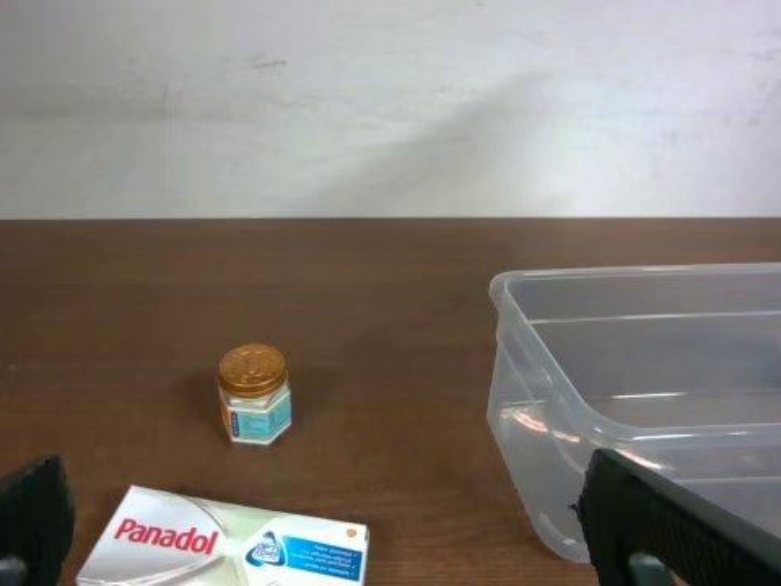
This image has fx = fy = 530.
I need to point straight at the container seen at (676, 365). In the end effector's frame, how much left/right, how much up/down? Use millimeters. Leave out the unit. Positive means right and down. [231, 125]
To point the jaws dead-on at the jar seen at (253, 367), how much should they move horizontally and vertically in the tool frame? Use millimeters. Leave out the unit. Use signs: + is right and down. [-46, 102]
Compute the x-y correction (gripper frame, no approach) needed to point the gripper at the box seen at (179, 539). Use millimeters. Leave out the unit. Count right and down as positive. [-68, 132]
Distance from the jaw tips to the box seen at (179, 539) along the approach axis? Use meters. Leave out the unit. 0.094
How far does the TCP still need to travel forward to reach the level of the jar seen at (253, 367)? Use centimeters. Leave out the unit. 18.8
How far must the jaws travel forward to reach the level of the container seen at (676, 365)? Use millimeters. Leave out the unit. 225
